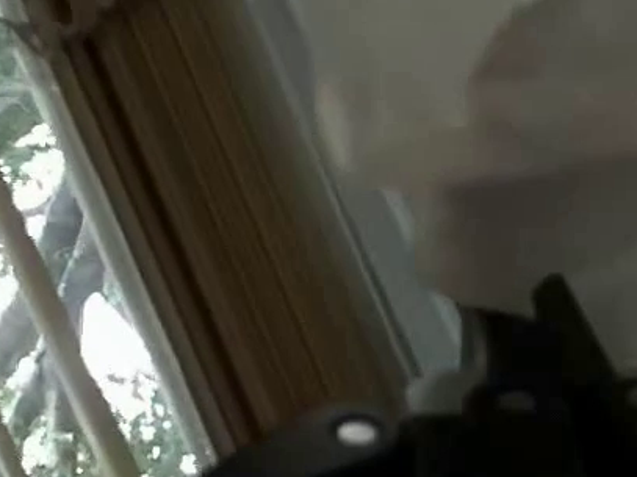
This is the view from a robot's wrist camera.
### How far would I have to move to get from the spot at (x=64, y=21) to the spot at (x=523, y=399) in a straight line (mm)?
Approx. 96 millimeters.

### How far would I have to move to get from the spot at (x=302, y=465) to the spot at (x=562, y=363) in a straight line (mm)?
Approx. 40 millimeters.

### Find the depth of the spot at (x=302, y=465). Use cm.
Approx. 11.2 centimeters.

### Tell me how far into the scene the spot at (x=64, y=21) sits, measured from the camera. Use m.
Approx. 0.176 meters.

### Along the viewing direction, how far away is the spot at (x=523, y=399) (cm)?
Approx. 12.1 centimeters.

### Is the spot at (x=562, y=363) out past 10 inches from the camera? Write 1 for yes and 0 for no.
0

